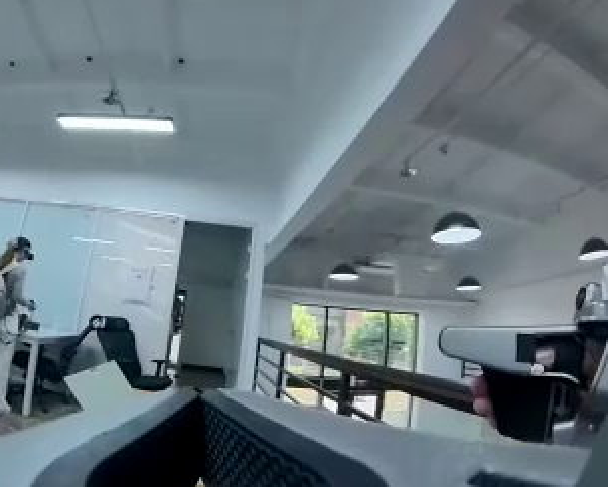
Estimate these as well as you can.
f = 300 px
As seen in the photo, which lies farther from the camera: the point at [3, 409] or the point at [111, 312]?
The point at [111, 312]
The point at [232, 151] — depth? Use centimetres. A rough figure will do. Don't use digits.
Four hundred three centimetres
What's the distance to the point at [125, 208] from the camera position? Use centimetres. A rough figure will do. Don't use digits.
Three hundred thirty-five centimetres
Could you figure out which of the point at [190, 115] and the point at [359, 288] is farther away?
The point at [359, 288]
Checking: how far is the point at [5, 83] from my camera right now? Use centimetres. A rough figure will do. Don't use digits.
Two hundred twenty centimetres
